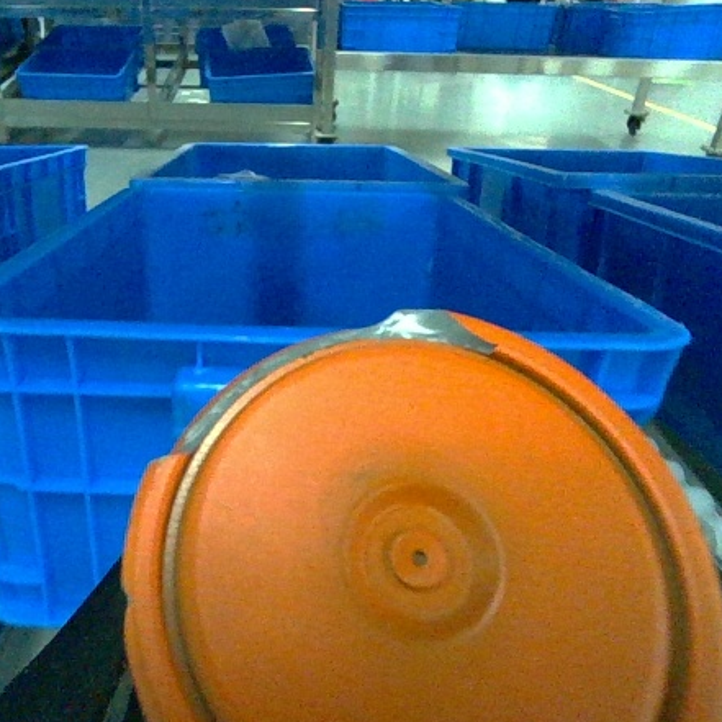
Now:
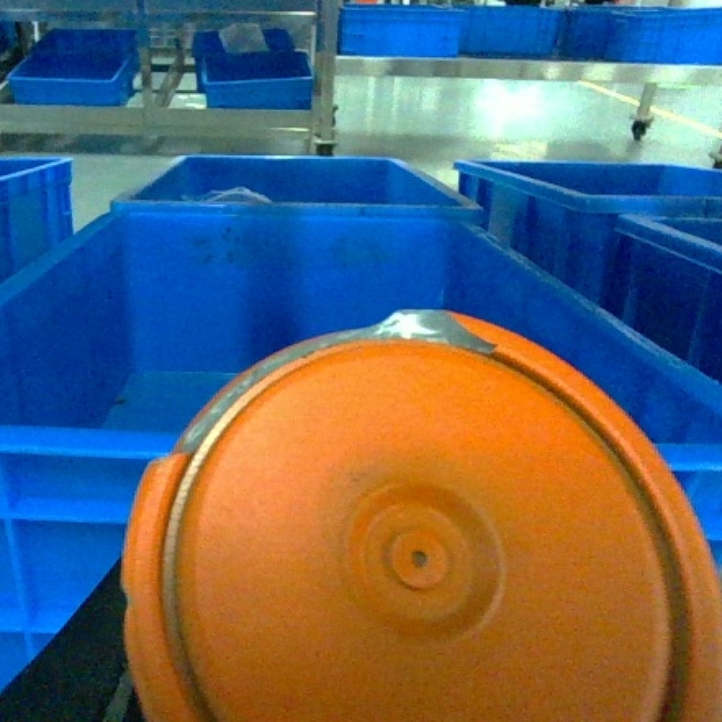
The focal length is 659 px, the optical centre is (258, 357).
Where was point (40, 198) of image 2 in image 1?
[58, 182]
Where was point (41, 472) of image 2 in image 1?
[104, 355]
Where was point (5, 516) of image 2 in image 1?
[75, 392]
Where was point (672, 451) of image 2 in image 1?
[593, 339]
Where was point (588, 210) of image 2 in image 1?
[565, 186]
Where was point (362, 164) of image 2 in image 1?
[360, 150]
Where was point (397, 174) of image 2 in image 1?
[392, 158]
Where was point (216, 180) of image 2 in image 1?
[223, 165]
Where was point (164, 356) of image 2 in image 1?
[178, 319]
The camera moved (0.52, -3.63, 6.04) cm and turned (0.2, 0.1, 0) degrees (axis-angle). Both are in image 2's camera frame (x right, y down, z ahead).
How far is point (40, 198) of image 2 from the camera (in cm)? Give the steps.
Same point in image 1: (58, 182)
Lens distortion: small
Without the rotation = (58, 182) rotated by (-0.2, -0.1, 0) degrees = (57, 184)
Disparity in x = 57 − 40 = 17 px
Pixels from centre = 57 − 258 = -201 px
Depth = (focal length × move right − pixels from centre × move ahead) / disparity = (659 × 0.52 − (-201) × 6.04) / 17 = (342.68 − (-1214.04)) / 17 = 1556.72 / 17 = 91.6 cm
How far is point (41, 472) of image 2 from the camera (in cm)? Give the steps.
Same point in image 1: (104, 355)
Lens distortion: small
Without the rotation = (104, 355) rotated by (-0.2, -0.1, 0) degrees = (103, 357)
Disparity in y = 357 − 472 = -115 px
Pixels from centre = 357 − 357 = 0 px
Depth = (focal length × move down − pixels from centre × move ahead) / disparity = (659 × (-3.63) − 0 × 6.04) / (-115) = (-2392.17 − 0) / (-115) = -2392.17 / (-115) = 20.8 cm
